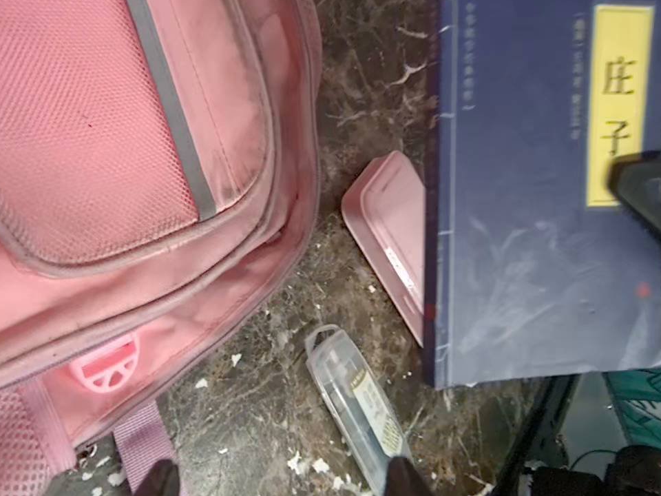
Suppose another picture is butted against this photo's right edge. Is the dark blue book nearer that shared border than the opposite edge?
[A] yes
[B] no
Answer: A
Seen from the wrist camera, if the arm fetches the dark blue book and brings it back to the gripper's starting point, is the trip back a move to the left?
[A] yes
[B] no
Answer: A
